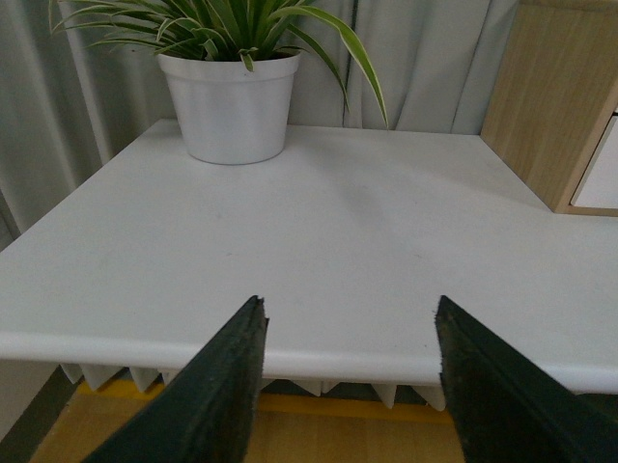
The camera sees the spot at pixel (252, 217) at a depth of 41cm.
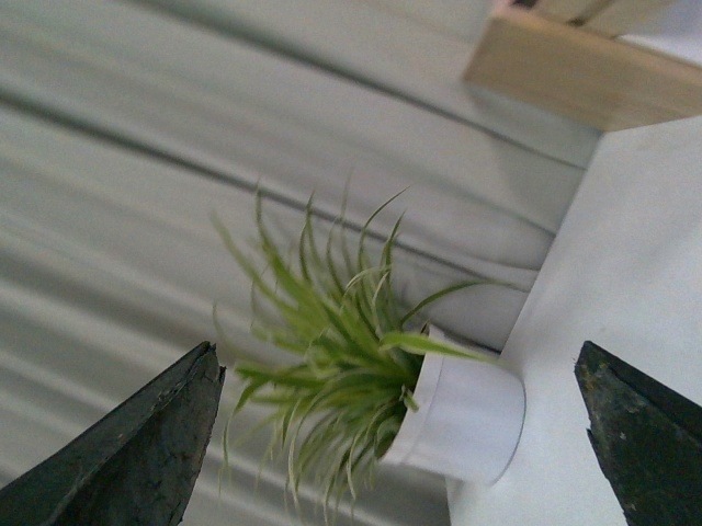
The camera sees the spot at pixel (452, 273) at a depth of 62cm.
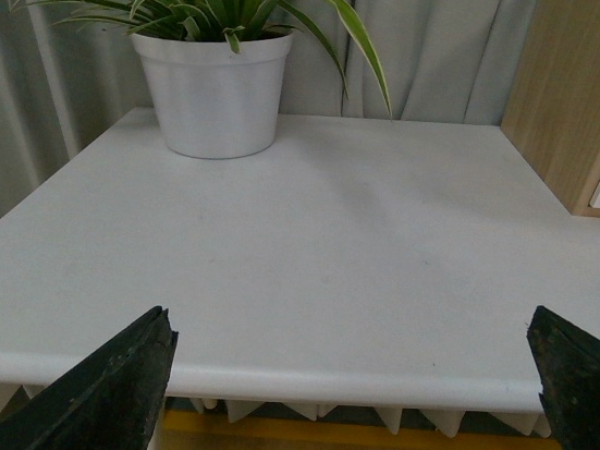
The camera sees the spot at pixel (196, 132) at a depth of 50cm.
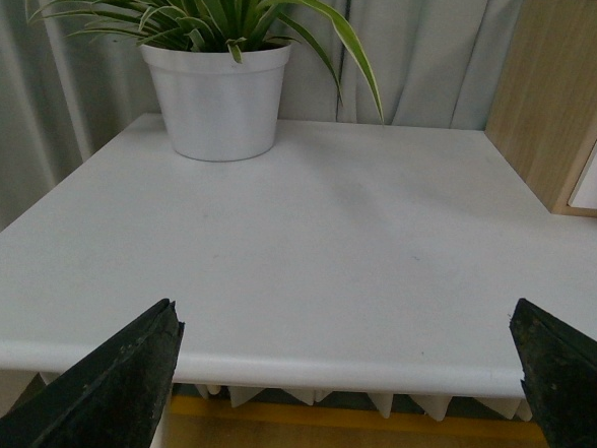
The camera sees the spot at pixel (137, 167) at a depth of 50cm.
